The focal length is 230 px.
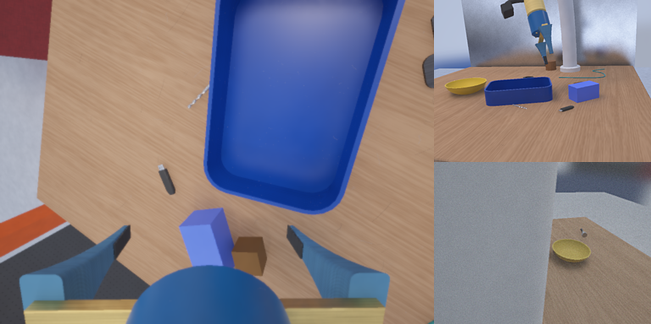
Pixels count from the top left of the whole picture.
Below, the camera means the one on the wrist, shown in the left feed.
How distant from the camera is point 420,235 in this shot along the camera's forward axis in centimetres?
21.2

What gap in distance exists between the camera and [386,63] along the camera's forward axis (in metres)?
0.18

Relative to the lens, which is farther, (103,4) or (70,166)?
(70,166)

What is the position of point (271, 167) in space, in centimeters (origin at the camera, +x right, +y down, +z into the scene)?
(5.8, 0.6, 24.3)

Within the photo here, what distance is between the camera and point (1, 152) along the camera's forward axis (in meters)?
1.91

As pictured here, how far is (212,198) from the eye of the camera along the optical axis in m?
0.28

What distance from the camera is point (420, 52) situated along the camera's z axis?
0.578 ft

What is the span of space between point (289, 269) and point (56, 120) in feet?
1.28

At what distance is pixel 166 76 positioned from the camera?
0.856ft

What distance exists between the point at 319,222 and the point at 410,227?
0.08 m

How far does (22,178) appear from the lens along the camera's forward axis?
1.91m

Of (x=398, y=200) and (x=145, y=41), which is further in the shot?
(x=145, y=41)

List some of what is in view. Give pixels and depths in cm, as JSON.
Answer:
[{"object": "block", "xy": [208, 238], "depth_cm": 25.4}, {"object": "tray", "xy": [293, 96], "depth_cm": 21.5}, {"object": "plug", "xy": [166, 180], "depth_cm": 29.5}]

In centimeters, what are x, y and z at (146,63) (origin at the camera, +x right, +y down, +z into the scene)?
(-8.1, -11.5, 26.5)

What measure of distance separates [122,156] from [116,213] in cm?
10.2

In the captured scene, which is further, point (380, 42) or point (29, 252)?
point (29, 252)

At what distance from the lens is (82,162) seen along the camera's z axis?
0.36 meters

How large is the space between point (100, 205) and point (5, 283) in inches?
10.58
